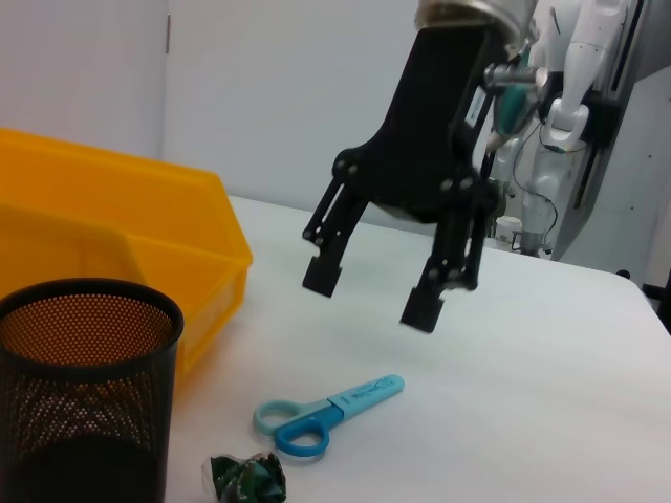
The scissors at (324, 413) lies at roughly 41.0cm from the camera.
The nearer to the camera, of the surface at (558, 67) and the surface at (370, 301), is the surface at (370, 301).
Measured from the camera, the surface at (566, 17) sits behind the surface at (343, 401) by 137.3cm.
The surface at (82, 336) has a depth from the camera of 32.9cm.
The direct distance between the surface at (276, 41) and the scissors at (324, 413) works out to 50.1cm.
The surface at (276, 41) has a depth from the camera of 76.0cm.
In camera coordinates, the surface at (167, 269) has a depth of 48.8cm.
The distance of the surface at (82, 336) from the surface at (343, 401) is about 17.5cm.
